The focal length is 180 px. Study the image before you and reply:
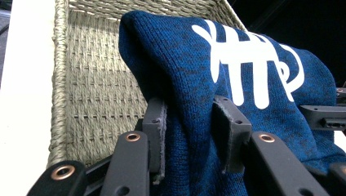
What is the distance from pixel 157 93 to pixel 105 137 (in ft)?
0.449

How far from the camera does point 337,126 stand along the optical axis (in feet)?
0.536

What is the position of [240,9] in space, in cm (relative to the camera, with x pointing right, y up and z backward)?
(61.2, 80.9, -160.5)

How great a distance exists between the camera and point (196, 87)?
0.085m

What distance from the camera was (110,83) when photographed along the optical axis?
0.254 m

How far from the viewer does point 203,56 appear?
9.0 centimetres

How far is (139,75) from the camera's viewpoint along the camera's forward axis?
0.347 feet

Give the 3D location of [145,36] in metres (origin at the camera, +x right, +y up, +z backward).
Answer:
(-0.013, 0.030, -0.086)

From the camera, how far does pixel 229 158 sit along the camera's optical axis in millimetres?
77

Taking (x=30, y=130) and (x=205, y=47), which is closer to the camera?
(x=205, y=47)

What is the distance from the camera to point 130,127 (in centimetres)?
23.5

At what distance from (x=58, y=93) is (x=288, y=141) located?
16.5 centimetres

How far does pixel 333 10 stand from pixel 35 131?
1.725m

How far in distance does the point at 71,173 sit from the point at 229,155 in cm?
6.1

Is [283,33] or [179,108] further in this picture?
[283,33]

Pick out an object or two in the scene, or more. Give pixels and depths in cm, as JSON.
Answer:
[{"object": "garment", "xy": [184, 74], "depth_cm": 8.4}]

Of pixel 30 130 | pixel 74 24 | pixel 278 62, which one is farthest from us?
pixel 74 24

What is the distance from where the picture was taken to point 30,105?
196 millimetres
